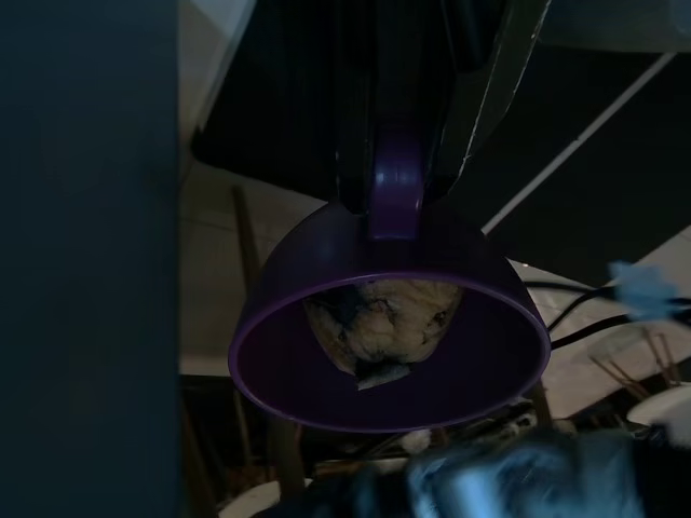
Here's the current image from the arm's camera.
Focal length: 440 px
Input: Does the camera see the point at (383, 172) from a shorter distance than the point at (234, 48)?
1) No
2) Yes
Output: 2
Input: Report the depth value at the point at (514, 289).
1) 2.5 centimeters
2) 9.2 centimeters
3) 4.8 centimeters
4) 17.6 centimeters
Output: 2
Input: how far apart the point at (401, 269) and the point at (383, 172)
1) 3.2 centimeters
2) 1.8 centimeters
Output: 2
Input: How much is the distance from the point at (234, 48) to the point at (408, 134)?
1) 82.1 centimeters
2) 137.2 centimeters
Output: 1
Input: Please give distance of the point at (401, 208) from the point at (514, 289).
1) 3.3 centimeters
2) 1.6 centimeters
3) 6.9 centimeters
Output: 1
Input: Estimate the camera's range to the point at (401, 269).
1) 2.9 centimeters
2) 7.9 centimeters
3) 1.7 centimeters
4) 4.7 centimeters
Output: 2
